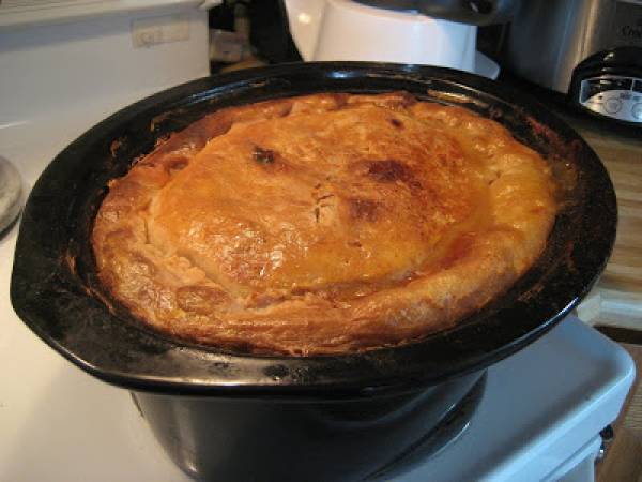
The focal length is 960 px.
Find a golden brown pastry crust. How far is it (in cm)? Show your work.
Position in the image: (324, 225)
Opposite edges: (96, 247), (552, 199)
Size in the image = √((552 − 96)² + (247 − 199)²) = 459 px
Real size ≈ 25.9 cm
Depth = focal length × real size / size in the image = 960 × 25.9 / 459 = 54.2 cm
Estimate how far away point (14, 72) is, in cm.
79.8
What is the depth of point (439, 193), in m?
0.573
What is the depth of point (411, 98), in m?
0.655
